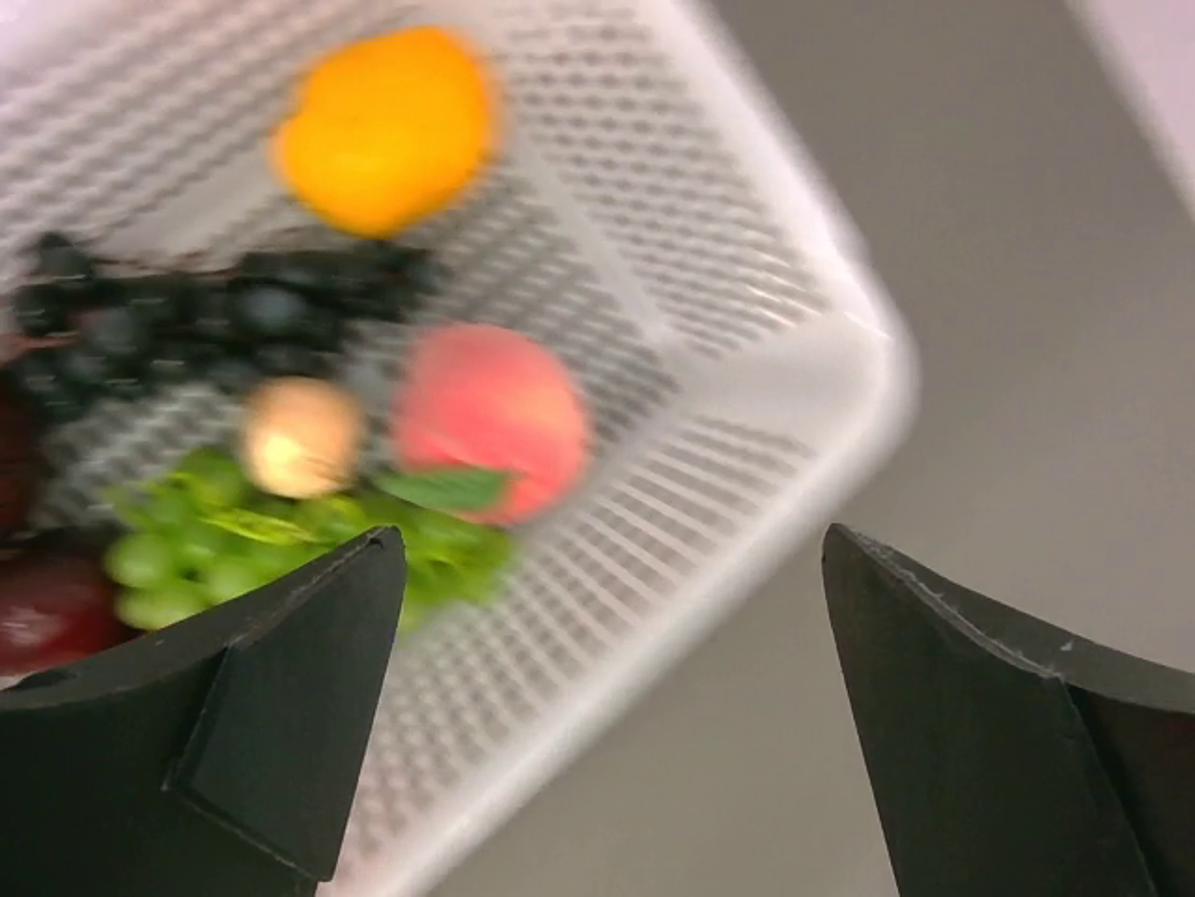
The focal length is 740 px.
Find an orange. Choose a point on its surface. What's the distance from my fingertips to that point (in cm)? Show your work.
Where the fingertips would meet: pixel (601, 546), depth: about 14.9 cm
Orange: pixel (387, 135), depth: about 26.9 cm
Forward = object depth - fingertip depth = 26.9 - 14.9 = 12.0 cm
Right of the fingertips: about -7.7 cm
Down from the fingertips: about -13.4 cm
Straight-line distance = sqrt(forward^2 + right^2 + down^2) = sqrt(12.0^2 + (-7.7)^2 + (-13.4)^2) = 19.6 cm
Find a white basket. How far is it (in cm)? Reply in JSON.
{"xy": [654, 228], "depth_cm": 31.6}
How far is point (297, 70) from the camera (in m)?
0.286
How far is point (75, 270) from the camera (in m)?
0.253
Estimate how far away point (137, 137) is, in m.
0.264
